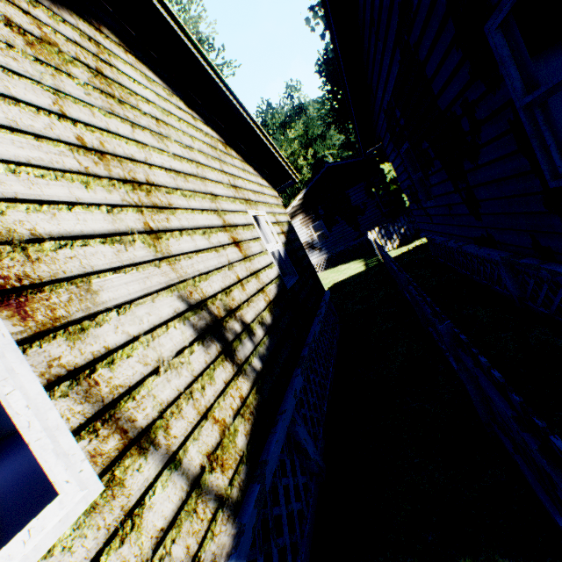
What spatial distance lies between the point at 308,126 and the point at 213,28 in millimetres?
27861

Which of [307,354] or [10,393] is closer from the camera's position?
[10,393]

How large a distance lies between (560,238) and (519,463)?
2.23m

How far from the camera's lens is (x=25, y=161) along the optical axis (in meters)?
1.73

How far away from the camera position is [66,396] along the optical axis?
1.39m

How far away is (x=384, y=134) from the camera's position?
321 inches

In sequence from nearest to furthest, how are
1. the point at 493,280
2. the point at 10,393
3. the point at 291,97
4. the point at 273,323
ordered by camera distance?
the point at 10,393, the point at 273,323, the point at 493,280, the point at 291,97

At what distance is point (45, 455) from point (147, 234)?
65.2 inches

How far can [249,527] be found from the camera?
190 cm

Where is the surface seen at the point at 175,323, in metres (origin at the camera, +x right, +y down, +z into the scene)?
(-0.85, 0.34, 2.26)

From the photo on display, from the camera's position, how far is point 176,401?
1.94 m

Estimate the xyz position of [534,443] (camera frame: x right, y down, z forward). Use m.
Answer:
(1.33, 0.85, 1.48)

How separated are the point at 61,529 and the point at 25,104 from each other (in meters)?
2.47

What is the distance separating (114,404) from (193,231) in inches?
77.4

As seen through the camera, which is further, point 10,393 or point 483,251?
point 483,251

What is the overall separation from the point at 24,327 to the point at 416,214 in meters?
9.70

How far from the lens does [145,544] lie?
1.42 m

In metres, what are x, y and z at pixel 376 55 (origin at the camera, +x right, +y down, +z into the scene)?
(1.93, -4.56, 5.69)

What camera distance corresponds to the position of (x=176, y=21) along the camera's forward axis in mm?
3982

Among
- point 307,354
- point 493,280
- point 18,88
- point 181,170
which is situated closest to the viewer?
point 18,88

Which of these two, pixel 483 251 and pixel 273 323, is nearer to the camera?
pixel 273 323

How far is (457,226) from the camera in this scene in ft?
18.9

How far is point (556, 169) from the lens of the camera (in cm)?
258
